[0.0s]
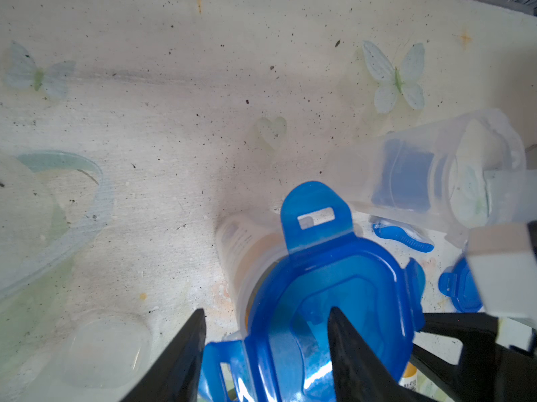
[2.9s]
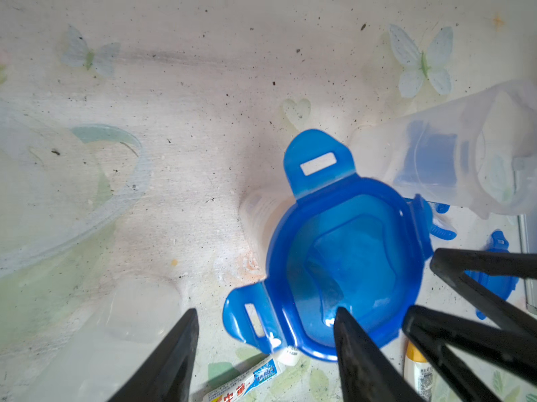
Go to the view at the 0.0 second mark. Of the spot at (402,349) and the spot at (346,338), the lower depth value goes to the spot at (346,338).
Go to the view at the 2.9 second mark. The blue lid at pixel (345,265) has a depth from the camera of 11 cm.
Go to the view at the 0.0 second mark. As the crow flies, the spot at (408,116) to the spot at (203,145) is 27 cm.
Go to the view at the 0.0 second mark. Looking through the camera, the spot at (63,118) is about 18 cm away.
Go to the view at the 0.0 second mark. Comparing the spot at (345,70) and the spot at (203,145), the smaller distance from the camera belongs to the spot at (203,145).
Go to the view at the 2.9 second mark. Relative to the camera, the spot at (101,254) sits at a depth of 21 cm.
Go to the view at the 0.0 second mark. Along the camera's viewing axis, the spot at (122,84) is 19 cm out.
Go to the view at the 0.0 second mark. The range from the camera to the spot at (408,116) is 30 cm.
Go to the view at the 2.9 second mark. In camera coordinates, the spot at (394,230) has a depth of 12 cm.
